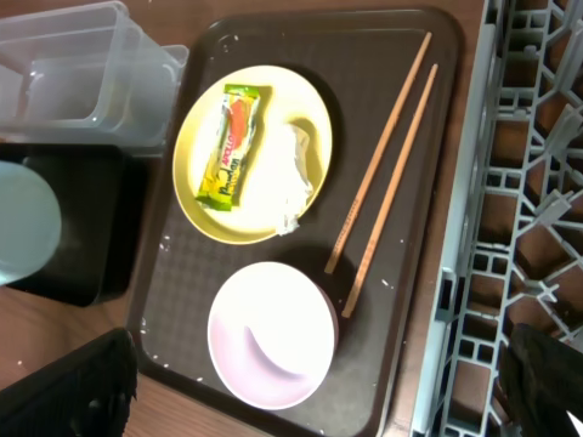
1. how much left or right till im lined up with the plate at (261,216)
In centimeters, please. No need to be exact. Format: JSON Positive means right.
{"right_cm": -5}
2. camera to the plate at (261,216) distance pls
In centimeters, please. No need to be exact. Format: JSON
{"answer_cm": 40}
